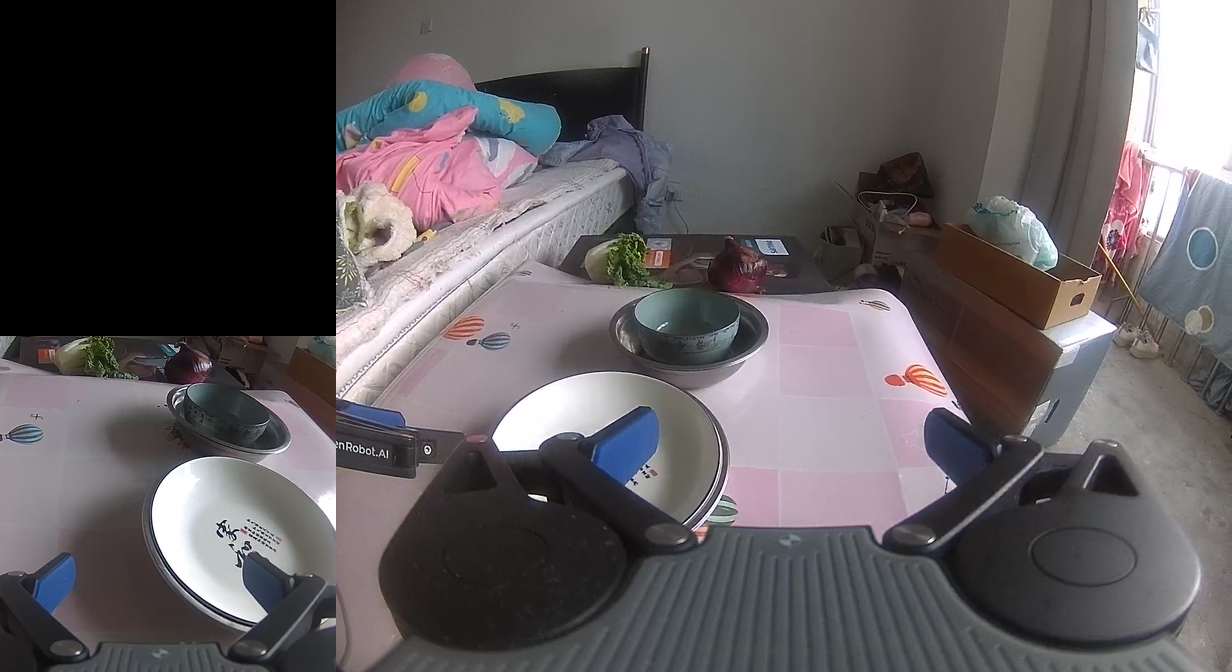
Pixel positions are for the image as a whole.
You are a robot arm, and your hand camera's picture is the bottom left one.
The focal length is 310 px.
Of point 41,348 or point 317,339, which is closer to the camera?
point 41,348

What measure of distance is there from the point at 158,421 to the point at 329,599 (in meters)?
0.373

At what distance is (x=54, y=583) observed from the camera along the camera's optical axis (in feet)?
0.356

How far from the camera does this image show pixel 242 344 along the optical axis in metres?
1.432

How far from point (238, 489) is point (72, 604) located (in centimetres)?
20.0

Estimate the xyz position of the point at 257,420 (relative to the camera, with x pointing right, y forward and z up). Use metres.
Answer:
(0.121, 0.396, 0.110)

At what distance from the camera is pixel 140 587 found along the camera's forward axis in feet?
0.795

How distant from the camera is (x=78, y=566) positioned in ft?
0.789

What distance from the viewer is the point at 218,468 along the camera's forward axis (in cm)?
31.6

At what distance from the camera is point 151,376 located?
661mm

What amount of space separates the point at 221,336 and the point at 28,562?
166.0 cm

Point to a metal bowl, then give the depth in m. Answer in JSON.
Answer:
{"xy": [273, 442], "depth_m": 0.377}

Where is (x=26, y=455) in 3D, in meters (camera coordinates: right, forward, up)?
(-0.155, 0.314, 0.052)

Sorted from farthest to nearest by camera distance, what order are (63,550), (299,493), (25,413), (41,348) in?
(41,348) → (25,413) → (299,493) → (63,550)

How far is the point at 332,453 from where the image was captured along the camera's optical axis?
49.0cm

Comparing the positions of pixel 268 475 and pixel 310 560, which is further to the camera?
pixel 268 475

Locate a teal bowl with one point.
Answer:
(225, 413)

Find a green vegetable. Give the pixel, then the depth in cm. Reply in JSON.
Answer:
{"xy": [89, 357], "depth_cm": 52.6}

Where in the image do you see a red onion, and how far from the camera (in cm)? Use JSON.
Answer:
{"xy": [189, 365], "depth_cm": 59.9}

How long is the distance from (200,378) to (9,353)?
2.877 feet

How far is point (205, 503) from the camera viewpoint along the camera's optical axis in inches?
11.95
